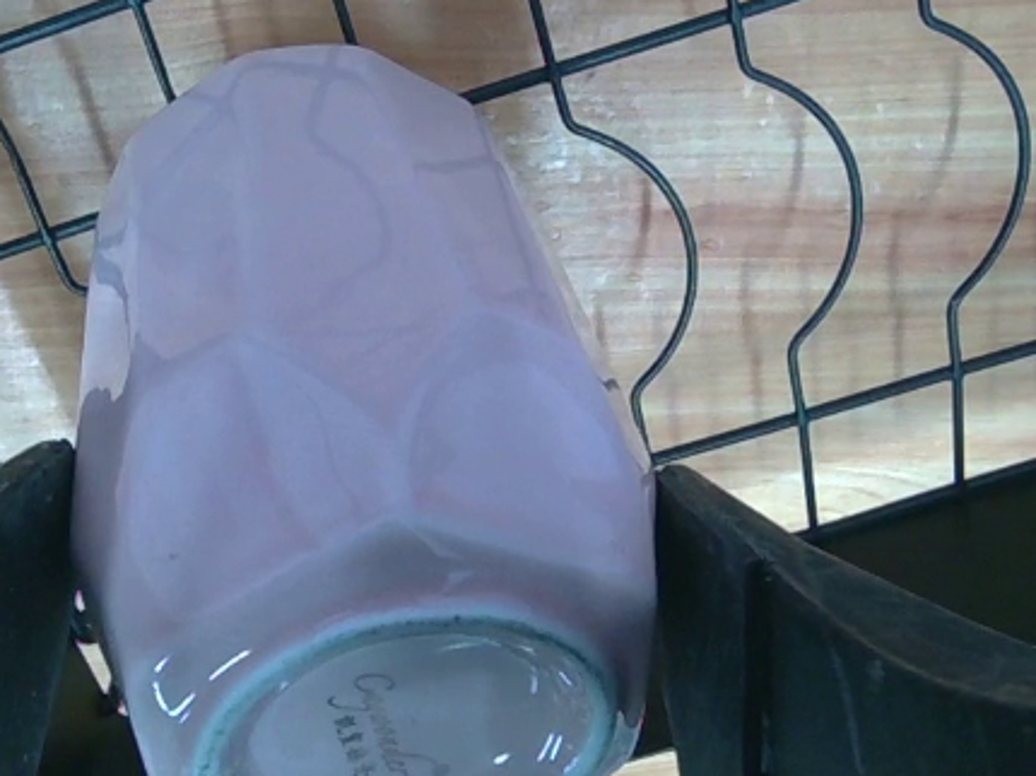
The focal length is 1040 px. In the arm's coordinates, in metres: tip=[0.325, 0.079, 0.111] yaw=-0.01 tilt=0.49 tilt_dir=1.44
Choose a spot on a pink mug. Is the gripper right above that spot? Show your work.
Pink mug: at (357, 430)
Spot straight below the gripper: (362, 473)
Gap right in the picture: about 0.000 m
Gap up in the picture: about 0.024 m
Picture right, in the arm's axes = (cos(yaw), sin(yaw)) = (cos(-0.01), sin(-0.01)) = (1.000, -0.010)
Picture up, in the arm's axes = (-sin(yaw), cos(yaw)) = (0.010, 1.000)
Move = gap right * picture right + gap up * picture up = 0.000 * (1.000, -0.010) + 0.024 * (0.010, 1.000) = (0.000, 0.024) m
Goal = tip + move = (0.325, 0.079) + (0.000, 0.024) = (0.325, 0.103) m
Length of the move = sqrt(0.000^2 + 0.024^2) = 0.024 m
Lined up (within 0.02 m)? 0.024 >= 0.02, so no
